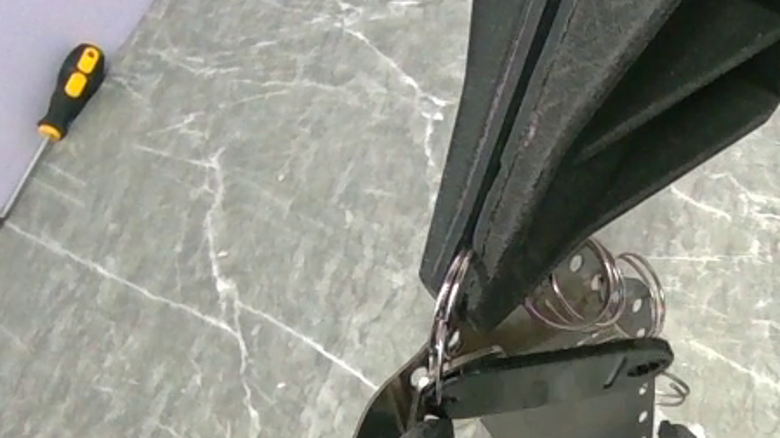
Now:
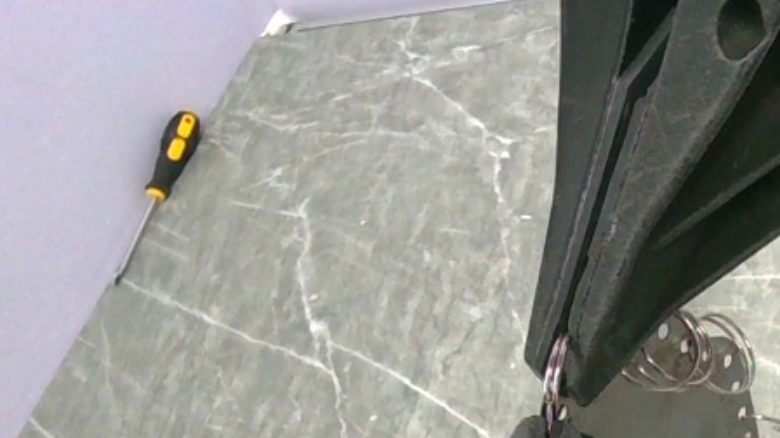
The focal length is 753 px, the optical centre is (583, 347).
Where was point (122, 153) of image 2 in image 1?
[12, 84]
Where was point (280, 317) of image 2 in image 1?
[184, 273]
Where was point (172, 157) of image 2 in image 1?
[71, 93]
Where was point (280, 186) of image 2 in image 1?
[192, 134]
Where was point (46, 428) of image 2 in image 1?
out of view
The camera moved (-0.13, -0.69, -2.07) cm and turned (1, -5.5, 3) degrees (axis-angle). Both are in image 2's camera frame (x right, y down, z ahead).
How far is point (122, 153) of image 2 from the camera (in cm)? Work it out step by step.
In image 1: (12, 84)
Lens distortion: too large to triangulate
Estimated depth ≈ 71.8 cm
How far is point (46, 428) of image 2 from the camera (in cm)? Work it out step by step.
In image 1: out of view, so can't triangulate
Estimated depth ≈ 63.5 cm
